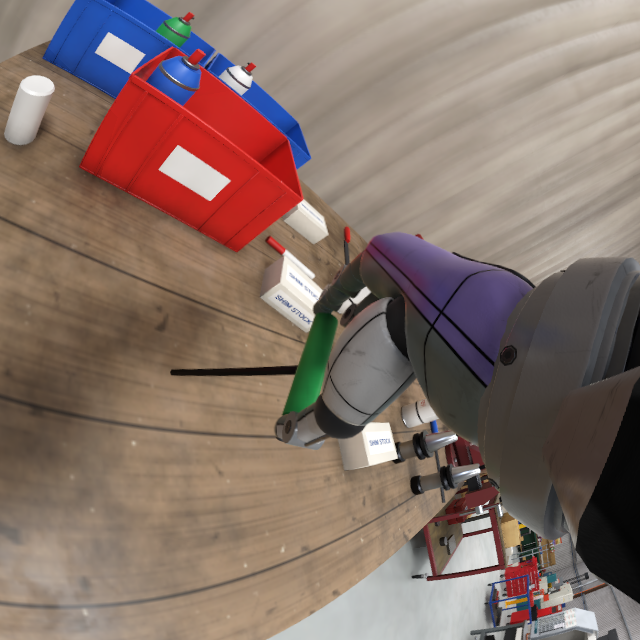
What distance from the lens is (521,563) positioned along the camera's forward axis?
4204 mm

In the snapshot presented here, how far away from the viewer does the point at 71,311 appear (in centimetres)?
22.1

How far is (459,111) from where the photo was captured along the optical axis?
3.175 feet

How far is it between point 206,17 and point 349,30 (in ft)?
1.534

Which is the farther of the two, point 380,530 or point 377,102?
point 377,102

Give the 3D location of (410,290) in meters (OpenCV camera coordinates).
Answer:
(0.027, -0.009, 0.085)

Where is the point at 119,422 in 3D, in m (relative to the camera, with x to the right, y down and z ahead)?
(-0.185, 0.094, 0.222)

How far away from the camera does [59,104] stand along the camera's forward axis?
0.247 meters

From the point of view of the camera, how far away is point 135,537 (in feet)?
0.578

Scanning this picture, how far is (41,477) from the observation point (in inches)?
5.43

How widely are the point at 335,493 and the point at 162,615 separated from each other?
1.036 feet

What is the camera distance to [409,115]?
0.996 metres

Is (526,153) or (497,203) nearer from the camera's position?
(526,153)

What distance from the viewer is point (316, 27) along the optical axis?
25.21 inches

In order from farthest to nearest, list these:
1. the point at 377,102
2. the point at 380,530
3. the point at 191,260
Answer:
the point at 377,102, the point at 380,530, the point at 191,260

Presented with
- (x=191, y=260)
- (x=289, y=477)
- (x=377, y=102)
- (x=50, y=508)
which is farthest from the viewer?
(x=377, y=102)

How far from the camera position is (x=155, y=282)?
325 mm

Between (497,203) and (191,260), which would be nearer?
(191,260)

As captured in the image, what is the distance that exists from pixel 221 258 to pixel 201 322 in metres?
0.132

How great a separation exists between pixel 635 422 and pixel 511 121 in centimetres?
162.3

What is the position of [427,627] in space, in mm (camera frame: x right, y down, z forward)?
(1022, 2924, 1627)

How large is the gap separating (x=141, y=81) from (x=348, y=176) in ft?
3.742

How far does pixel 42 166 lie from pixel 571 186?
244.2 cm
